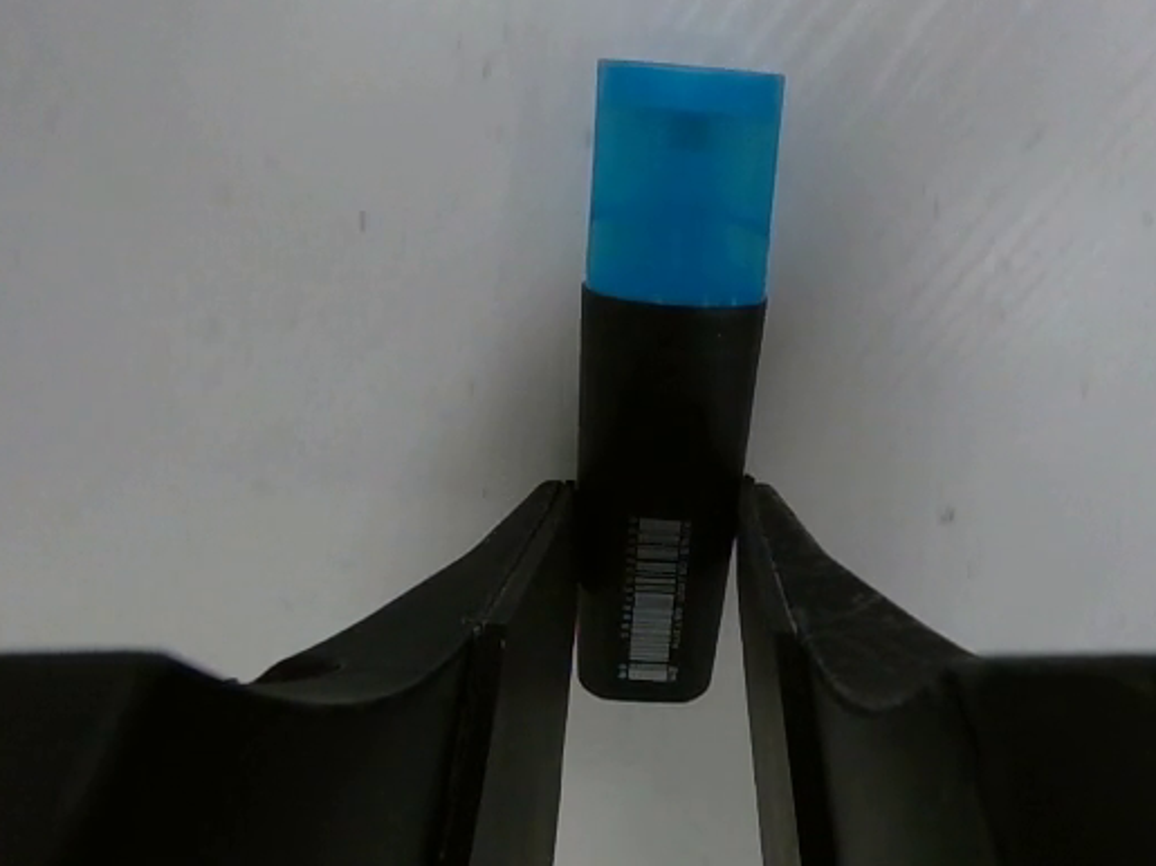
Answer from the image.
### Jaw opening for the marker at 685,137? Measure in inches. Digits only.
1.0

